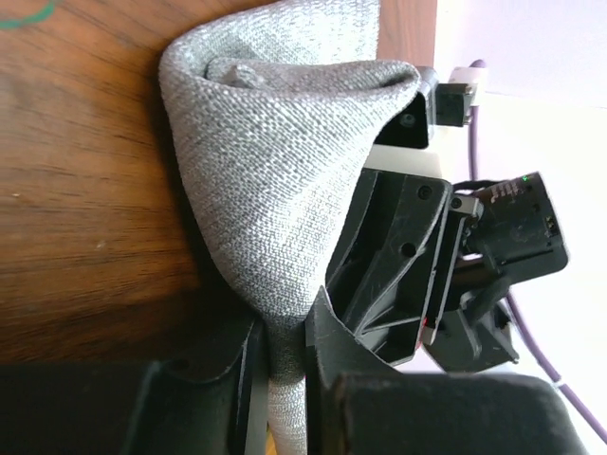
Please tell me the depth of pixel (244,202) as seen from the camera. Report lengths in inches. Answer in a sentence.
From the lens, pixel (244,202) is about 3.5 in away.
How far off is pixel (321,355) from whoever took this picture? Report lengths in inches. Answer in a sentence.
The camera sees pixel (321,355) at a depth of 3.1 in.
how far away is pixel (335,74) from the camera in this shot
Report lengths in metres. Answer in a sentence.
In camera coordinates, pixel (335,74) has a depth of 0.101 m.
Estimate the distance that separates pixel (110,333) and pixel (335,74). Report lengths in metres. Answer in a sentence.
The Euclidean distance from pixel (110,333) to pixel (335,74) measures 0.086 m.
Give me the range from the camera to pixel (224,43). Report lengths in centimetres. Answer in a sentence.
From the lens, pixel (224,43) is about 9.2 cm away.
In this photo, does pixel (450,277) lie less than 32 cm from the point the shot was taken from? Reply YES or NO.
YES
